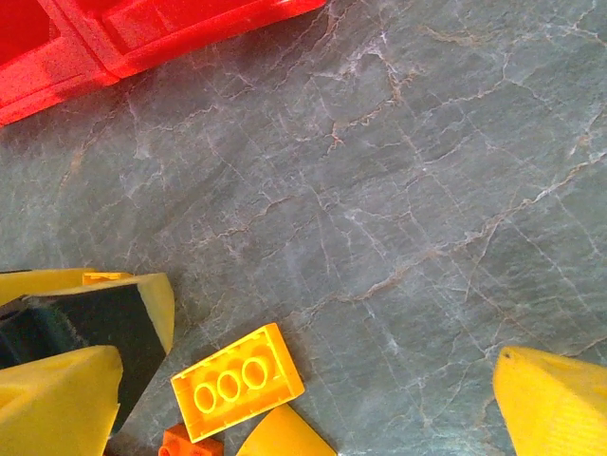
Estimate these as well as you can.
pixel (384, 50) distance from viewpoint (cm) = 16
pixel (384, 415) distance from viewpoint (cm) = 15
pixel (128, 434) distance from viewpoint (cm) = 21
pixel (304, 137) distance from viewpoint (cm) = 17
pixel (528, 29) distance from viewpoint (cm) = 13
